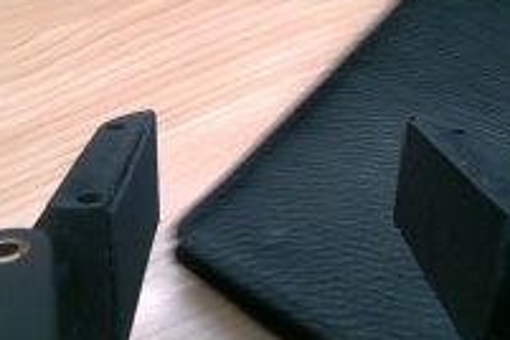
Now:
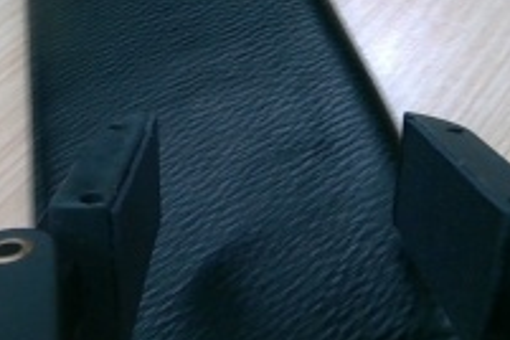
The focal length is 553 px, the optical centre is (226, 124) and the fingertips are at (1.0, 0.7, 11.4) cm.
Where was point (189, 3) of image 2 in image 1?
[506, 84]
